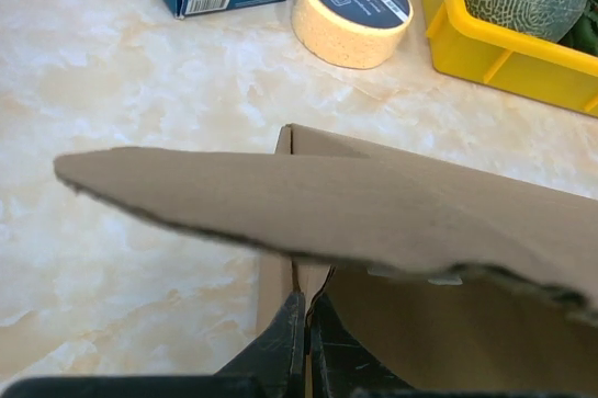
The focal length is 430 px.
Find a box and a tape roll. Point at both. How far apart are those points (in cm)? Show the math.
Box: at (187, 0), depth ≈ 33.1 cm
Tape roll: at (352, 25), depth ≈ 34.6 cm
Gap in the image plane ≈ 13.1 cm
Depth gap = 34.6 - 33.1 = 1.5 cm
Straight-line distance = √(gap in the image plane² + depth gap²) = √(13.1² + 1.5²) = 13.2 cm
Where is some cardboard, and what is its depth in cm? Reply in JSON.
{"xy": [443, 323], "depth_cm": 26.8}
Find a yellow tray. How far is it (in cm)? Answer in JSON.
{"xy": [472, 49], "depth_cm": 38.3}
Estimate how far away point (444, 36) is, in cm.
39.1
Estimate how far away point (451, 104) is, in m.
0.40
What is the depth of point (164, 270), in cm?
24.9
